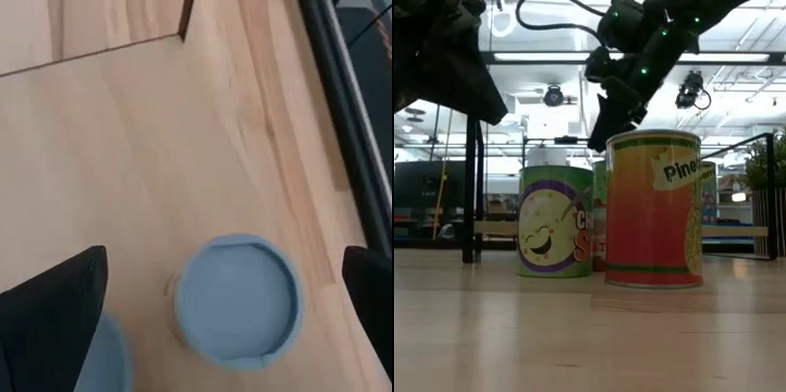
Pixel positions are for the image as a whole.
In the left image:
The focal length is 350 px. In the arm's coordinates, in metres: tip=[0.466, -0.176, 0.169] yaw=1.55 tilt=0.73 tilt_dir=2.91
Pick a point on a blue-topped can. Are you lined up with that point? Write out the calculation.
Blue-topped can: at (235, 299)
Where the gripper would land, going straight down: (193, 283)
Gap right in the picture ≈ 0.023 m
Gap up in the picture ≈ -0.008 m
Picture right, in the arm's axes = (cos(yaw), sin(yaw)) = (cos(1.55), sin(1.55)) = (0.021, 1.000)
Picture up, in the arm's axes = (-sin(yaw), cos(yaw)) = (-1.000, 0.021)
Move = gap right × picture right + gap up × picture up = 0.023 × (0.021, 1.000) + (-0.008) × (-1.000, 0.021) = (0.008, 0.023) m
Goal = tip + move = (0.466, -0.176) + (0.008, 0.023) = (0.474, -0.153) m
Length of the move = √(0.008² + 0.023²) = 0.024 m
Lined up (within 0.02 m)? 0.024 ≥ 0.02, so no
